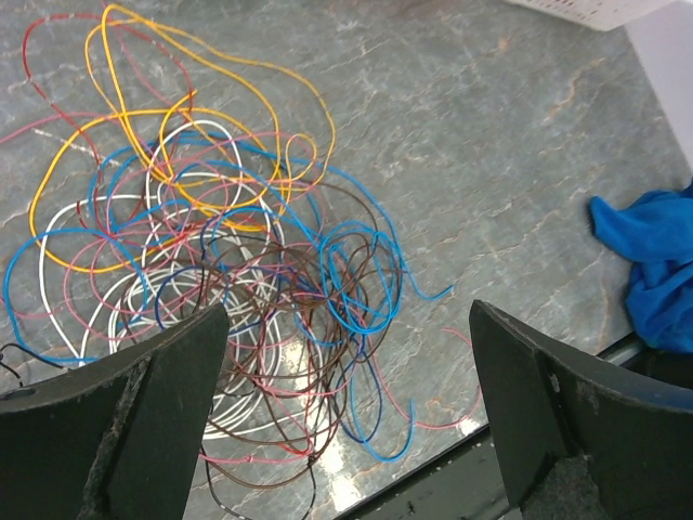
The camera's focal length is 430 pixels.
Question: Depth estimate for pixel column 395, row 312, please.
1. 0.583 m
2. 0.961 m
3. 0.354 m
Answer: 3.

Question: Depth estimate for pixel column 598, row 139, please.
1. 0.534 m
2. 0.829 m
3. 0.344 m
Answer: 1.

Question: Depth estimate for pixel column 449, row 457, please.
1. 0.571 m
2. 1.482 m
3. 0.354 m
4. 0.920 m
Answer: 3.

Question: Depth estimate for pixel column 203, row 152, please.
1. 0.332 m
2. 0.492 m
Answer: 1.

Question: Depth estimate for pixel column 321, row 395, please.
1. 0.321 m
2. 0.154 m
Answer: 1.

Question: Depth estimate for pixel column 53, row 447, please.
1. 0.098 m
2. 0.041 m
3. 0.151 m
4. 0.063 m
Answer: 4.

